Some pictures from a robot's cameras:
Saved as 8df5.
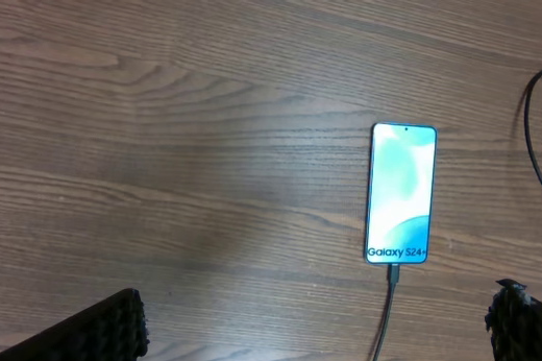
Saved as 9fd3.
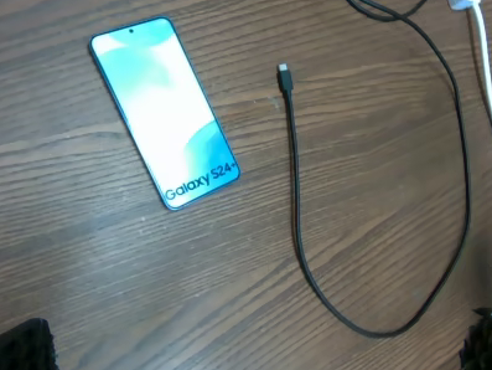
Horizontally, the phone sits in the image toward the left.
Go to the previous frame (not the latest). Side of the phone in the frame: right.
